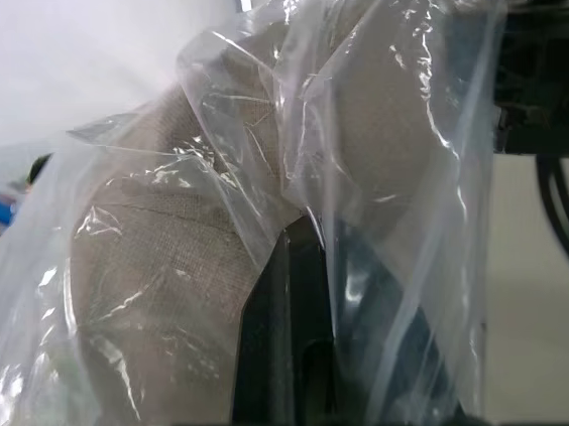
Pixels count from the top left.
Tell which is farther away: the surface at [183, 94] or the surface at [89, 317].
Options: the surface at [89, 317] | the surface at [183, 94]
the surface at [183, 94]
Depth reading at the cap at [153, 272]?
Options: 10 centimeters | 6 centimeters
10 centimeters
what is distance of the surface at [265, 230] to the camera
Options: 35 centimeters | 64 centimeters | 19 centimeters | 10 centimeters
10 centimeters
Does the surface at [118, 295] fall at a range of less than 6 centimeters from the camera?
Options: Yes | No
No
